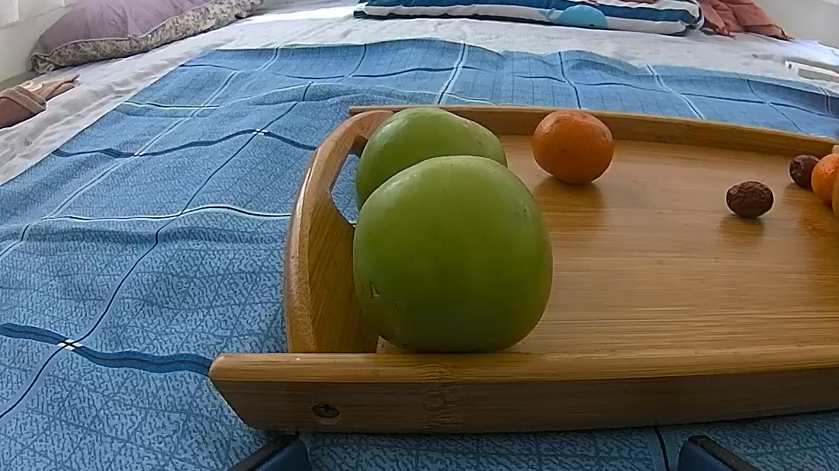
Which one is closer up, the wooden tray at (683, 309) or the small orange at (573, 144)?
Pretty sure it's the wooden tray.
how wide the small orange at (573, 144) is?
41 mm wide.
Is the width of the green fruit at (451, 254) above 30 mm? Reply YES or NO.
YES.
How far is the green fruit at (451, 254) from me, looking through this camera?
The depth is 141 mm.
